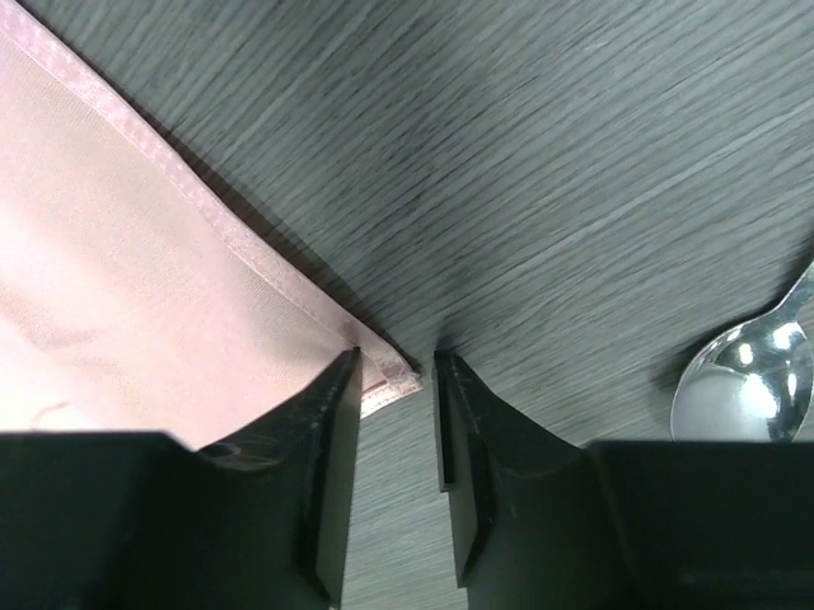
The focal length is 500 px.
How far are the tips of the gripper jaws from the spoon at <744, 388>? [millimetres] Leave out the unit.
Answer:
92
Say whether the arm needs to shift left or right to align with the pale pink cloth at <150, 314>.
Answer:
left
